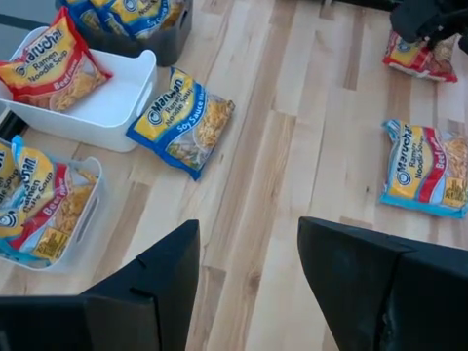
(1) Give me the side offset to the Maruchan noodle packet at [426, 186], measured from the fingertips.
Solution: Right: 26.9 centimeters
(2) Is the white bin at [80, 128] within a radius of 20 centimeters around the gripper fingertips? (yes/no)
Solution: No
(3) How far away along the pointing direction is the Maruchan noodle packet at [426, 186] from the gripper fingertips?
Solution: 29.7 centimeters
